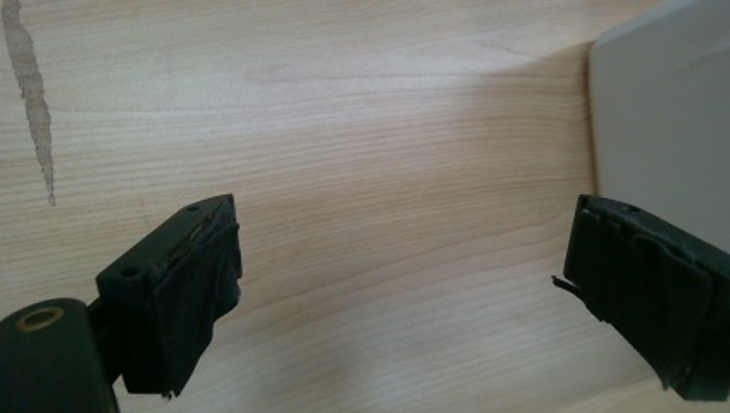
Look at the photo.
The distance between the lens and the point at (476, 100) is nineteen centimetres.
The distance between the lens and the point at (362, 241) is nineteen centimetres.
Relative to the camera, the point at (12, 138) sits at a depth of sixteen centimetres.
